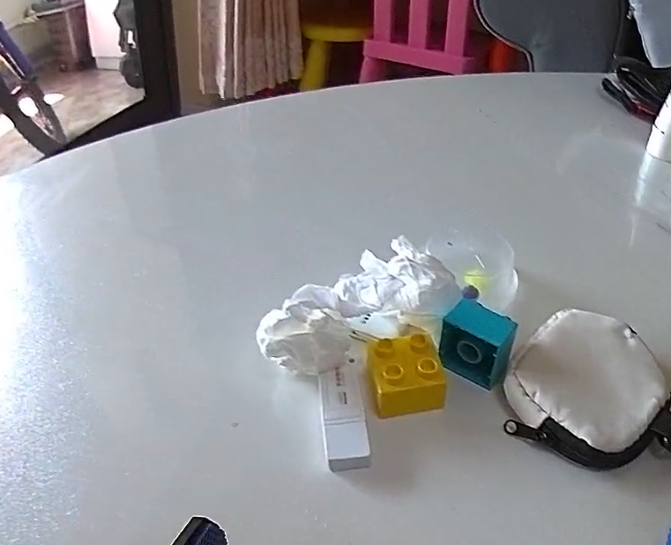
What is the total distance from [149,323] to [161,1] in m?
1.38

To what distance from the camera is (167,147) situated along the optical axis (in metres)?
0.47

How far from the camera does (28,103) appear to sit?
1.53m

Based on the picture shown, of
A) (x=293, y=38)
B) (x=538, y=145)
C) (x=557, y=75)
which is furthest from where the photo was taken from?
(x=293, y=38)

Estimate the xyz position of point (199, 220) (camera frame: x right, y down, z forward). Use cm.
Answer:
(-9.7, -3.9, 37.8)

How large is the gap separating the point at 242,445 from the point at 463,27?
3.646 feet

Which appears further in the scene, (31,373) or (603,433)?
(31,373)

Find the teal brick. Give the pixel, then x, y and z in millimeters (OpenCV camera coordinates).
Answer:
[479,341], at (66, 31, 241)

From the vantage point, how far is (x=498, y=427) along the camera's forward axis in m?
0.23

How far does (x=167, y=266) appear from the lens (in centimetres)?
33.9

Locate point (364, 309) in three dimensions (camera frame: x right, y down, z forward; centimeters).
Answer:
(1.3, 1.7, 24.5)

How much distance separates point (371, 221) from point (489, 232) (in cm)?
7.9

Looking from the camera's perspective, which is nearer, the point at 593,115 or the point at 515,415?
the point at 515,415

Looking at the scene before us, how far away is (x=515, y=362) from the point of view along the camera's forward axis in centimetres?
24.1

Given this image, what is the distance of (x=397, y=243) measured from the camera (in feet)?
0.95

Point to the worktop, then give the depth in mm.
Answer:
[159, 272], 336 mm

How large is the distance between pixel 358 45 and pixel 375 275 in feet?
4.45

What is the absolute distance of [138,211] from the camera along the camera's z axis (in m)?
0.40

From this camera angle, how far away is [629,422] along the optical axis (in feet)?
0.69
